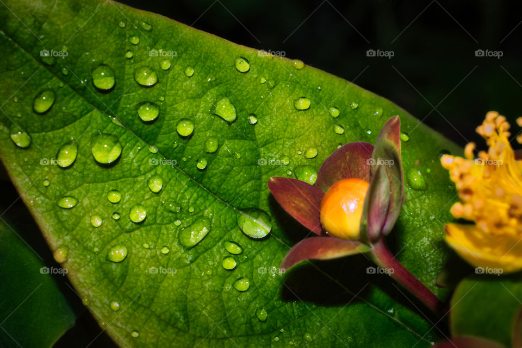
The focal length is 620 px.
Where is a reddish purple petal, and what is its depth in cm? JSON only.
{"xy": [391, 167], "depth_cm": 7.2}
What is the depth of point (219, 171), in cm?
8.6
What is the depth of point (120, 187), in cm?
8.2
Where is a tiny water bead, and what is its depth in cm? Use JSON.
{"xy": [254, 222], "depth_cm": 8.7}
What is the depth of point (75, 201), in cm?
8.1
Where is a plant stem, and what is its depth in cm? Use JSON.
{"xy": [405, 277], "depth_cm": 7.8}
